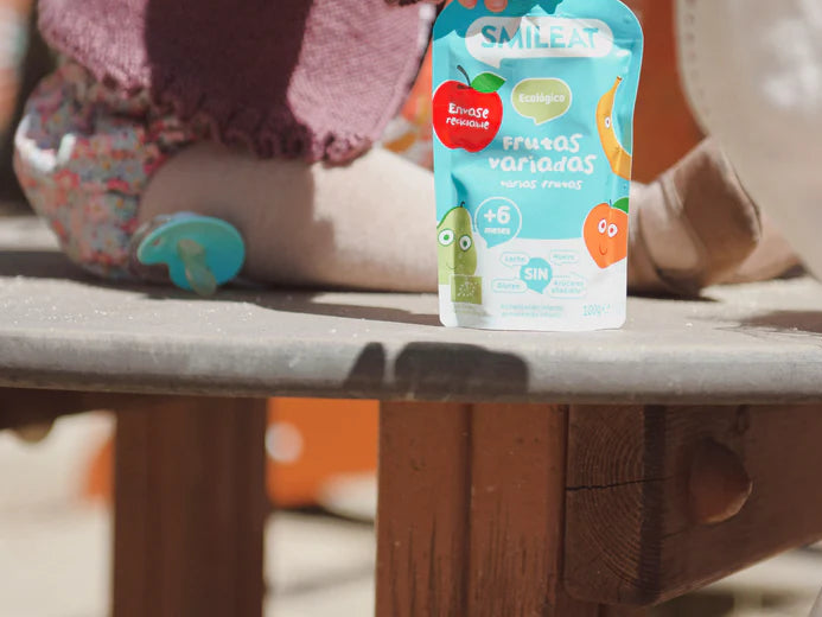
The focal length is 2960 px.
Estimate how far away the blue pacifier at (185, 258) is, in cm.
126.9
